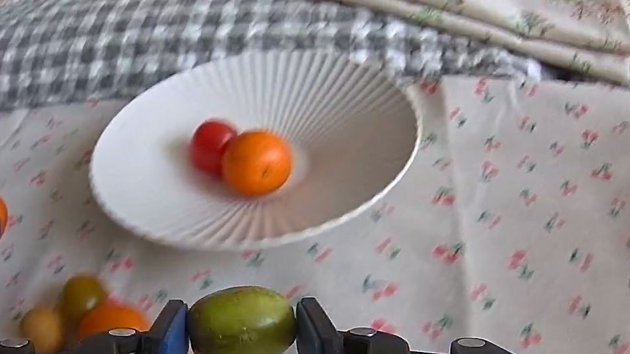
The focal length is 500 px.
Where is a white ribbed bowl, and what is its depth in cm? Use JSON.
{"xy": [352, 129], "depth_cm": 33.2}
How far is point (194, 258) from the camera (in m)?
0.292
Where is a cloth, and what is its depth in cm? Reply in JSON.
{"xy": [555, 222], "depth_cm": 25.5}
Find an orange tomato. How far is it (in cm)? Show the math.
Position in the image: (256, 165)
Edges: (222, 163), (291, 163)
Span in pixels = 291 − 222 = 69 px
True span ≈ 4.3 cm
Distance = focal length × true span ÷ span in pixels = 500 × 4.3 ÷ 69 = 31.2 cm
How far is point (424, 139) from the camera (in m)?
0.344
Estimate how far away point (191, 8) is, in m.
0.467
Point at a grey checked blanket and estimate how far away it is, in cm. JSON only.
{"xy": [130, 14], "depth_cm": 47.9}
